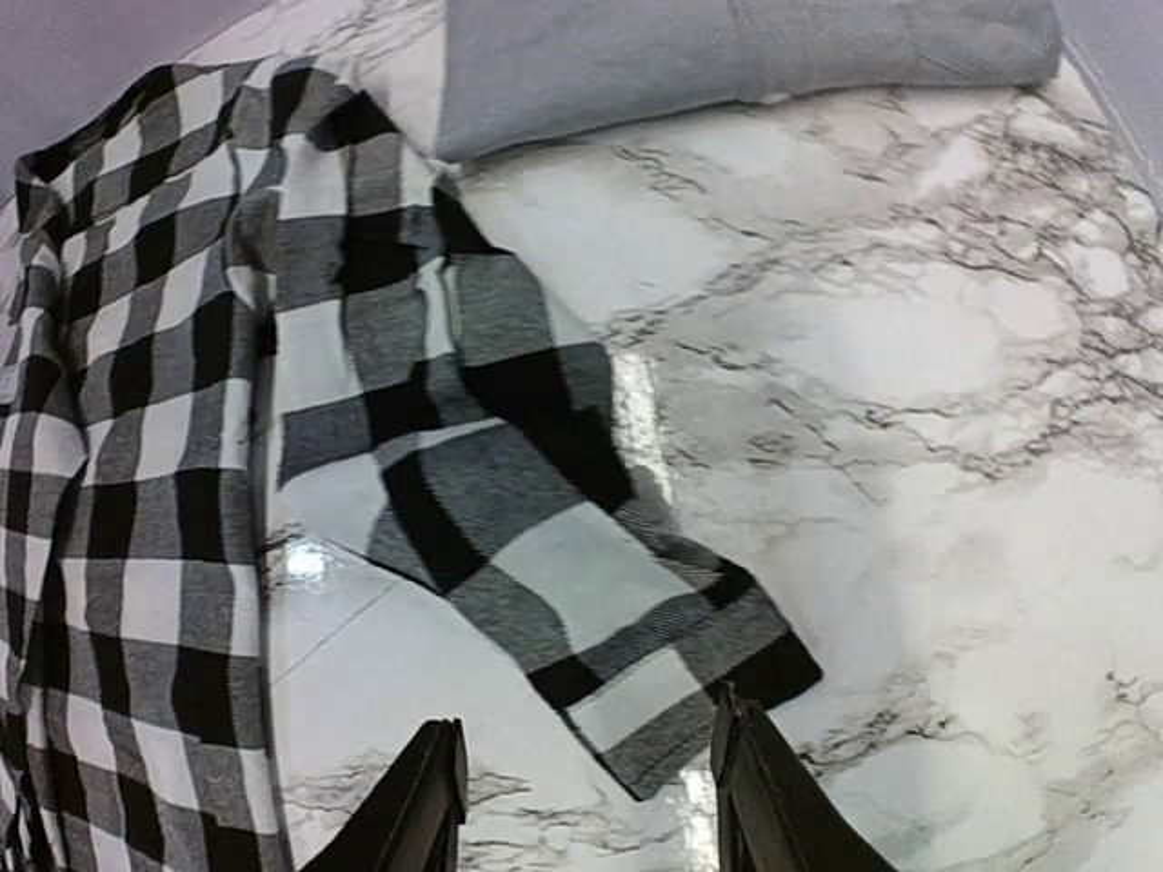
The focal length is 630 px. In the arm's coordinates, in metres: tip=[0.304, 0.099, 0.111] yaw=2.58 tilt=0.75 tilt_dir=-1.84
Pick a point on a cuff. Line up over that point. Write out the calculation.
Cuff: pixel (691, 674)
Spot straight below the gripper: (642, 682)
Offset right in the image ≈ 0.013 m
Offset up in the image ≈ 0.001 m
Image right, in the arm's axes = (cos(yaw), sin(yaw)) = (cos(2.58), sin(2.58)) = (-0.846, 0.533)
Image up, in the arm's axes = (-sin(yaw), cos(yaw)) = (-0.533, -0.846)
Move = offset right × image right + offset up × image up = 0.013 × (-0.846, 0.533) + 0.001 × (-0.533, -0.846) = (-0.012, 0.006) m
Target = tip + move = (0.304, 0.099) + (-0.012, 0.006) = (0.292, 0.105) m
Distance to move = √((-0.012)² + 0.006²) = 0.013 m
Lined up to begin with (within 0.02 m)? 0.013 < 0.02, so yes
